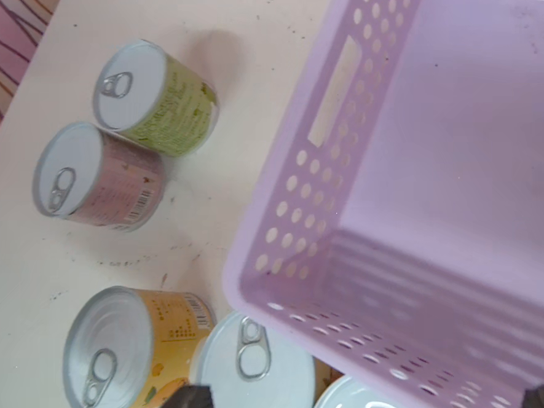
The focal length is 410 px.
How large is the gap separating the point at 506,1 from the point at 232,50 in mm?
248

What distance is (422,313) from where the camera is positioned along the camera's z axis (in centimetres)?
25.1

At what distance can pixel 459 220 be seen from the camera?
9.87 inches

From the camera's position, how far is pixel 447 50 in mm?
283

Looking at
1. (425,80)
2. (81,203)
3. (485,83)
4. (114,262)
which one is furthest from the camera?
(114,262)

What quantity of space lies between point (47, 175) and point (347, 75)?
0.850 feet

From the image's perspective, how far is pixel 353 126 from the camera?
10.96 inches

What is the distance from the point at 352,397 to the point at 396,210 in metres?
0.119

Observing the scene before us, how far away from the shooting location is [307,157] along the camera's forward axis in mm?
253

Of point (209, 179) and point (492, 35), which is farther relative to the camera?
point (209, 179)

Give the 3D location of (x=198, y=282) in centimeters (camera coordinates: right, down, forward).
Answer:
(-5.2, 5.7, 35.7)

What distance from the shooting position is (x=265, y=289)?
256 mm

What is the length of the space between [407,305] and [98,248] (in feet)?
0.959

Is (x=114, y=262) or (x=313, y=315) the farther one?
(x=114, y=262)

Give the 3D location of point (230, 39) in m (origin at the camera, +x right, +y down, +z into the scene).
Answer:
(-0.035, -0.148, 0.410)

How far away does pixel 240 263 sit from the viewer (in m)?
0.244

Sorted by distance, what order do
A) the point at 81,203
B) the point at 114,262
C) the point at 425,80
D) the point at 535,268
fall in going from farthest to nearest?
the point at 114,262 > the point at 81,203 > the point at 425,80 > the point at 535,268

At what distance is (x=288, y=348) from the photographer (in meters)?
0.238

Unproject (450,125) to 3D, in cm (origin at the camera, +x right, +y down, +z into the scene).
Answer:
(12.5, -5.2, 26.9)

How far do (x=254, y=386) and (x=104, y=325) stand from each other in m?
0.121

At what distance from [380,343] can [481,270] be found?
7.5cm

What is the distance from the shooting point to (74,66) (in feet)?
1.748

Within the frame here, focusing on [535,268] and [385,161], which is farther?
[385,161]
